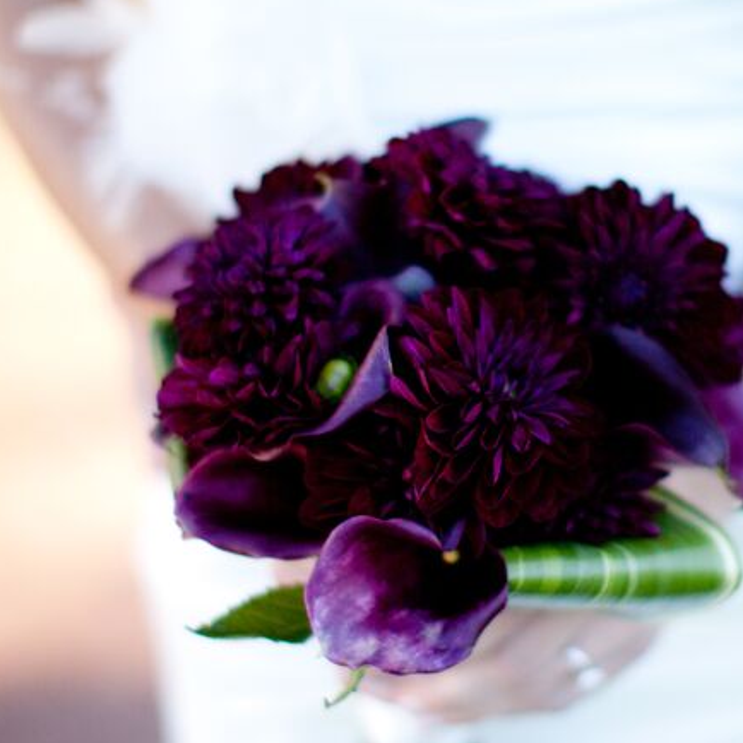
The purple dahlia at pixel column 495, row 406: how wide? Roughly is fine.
The purple dahlia at pixel column 495, row 406 has a width of 0.08 metres.
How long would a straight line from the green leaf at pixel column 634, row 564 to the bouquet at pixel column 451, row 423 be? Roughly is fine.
A straight line from the green leaf at pixel column 634, row 564 to the bouquet at pixel column 451, row 423 would be 0.10 metres long.
